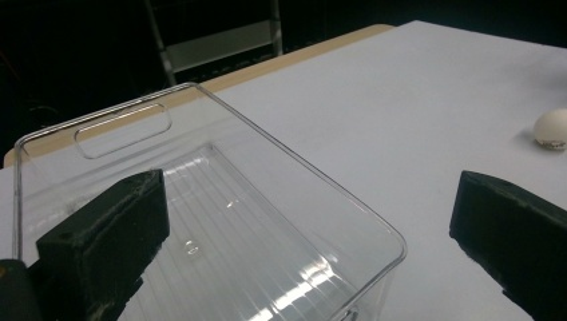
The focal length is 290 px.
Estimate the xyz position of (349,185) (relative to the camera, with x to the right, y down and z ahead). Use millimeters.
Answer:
(65, 24, 277)

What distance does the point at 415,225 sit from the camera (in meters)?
0.236

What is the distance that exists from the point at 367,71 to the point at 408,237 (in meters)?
0.326

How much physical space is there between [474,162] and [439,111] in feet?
0.332

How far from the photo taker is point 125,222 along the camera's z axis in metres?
0.065

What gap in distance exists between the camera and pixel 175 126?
13.62 inches

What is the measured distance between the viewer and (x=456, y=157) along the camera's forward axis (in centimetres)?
29.8

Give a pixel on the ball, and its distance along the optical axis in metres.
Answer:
[551, 127], 0.280 metres

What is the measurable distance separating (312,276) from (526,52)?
0.564 metres

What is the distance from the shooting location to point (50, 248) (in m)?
0.051

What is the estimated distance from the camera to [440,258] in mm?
212

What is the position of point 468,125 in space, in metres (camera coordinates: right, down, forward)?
(0.222, -0.042, 0.341)

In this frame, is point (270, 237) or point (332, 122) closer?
point (270, 237)

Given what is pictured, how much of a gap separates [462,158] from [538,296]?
0.873ft

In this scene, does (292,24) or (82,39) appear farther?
(292,24)

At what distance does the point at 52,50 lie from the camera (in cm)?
117.4

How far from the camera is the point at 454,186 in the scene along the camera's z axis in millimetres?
266

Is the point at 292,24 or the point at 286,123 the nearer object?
the point at 286,123
